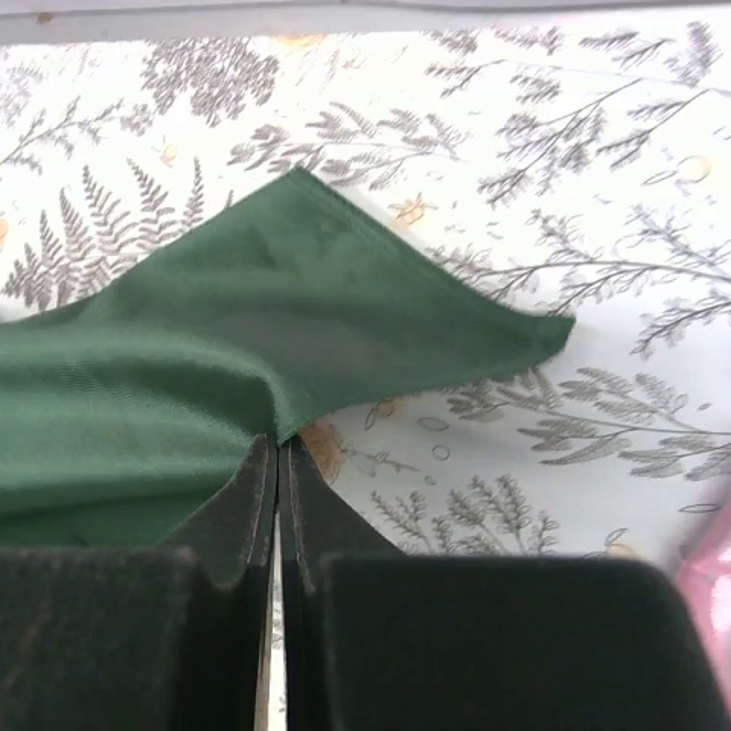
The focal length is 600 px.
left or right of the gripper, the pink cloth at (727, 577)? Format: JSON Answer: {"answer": "right"}
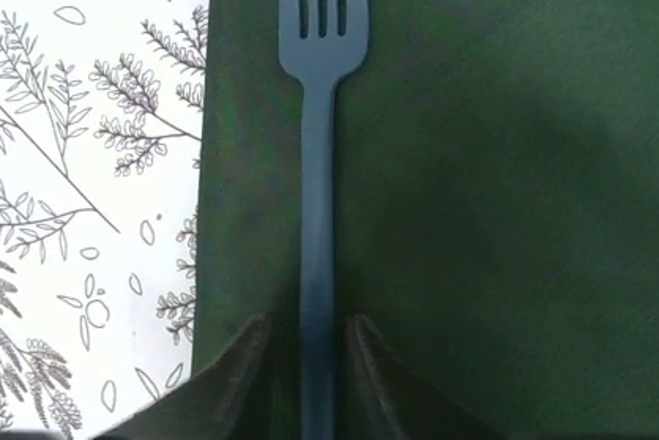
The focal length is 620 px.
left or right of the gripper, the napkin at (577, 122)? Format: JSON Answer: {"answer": "right"}
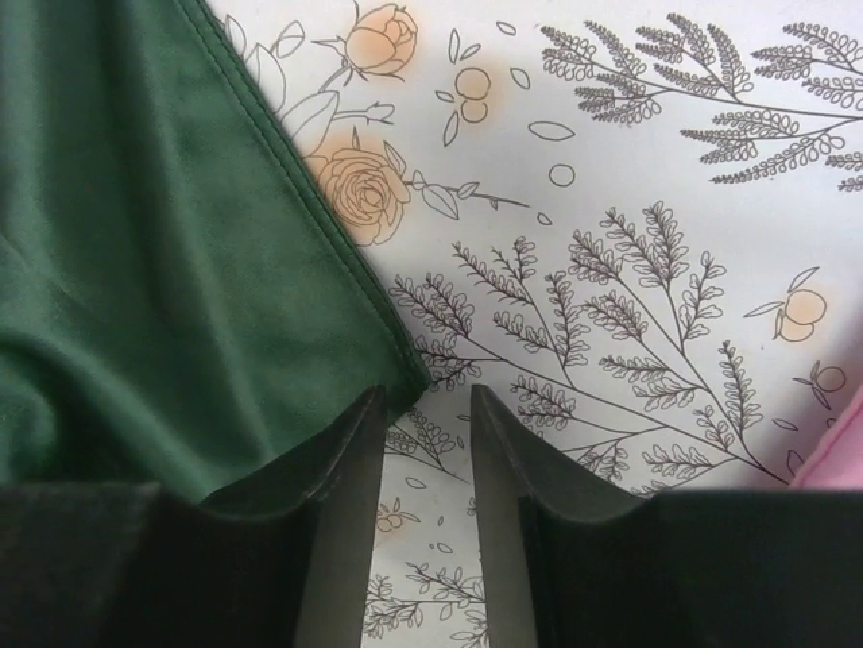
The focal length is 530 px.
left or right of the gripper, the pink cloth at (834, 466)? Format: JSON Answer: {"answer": "right"}
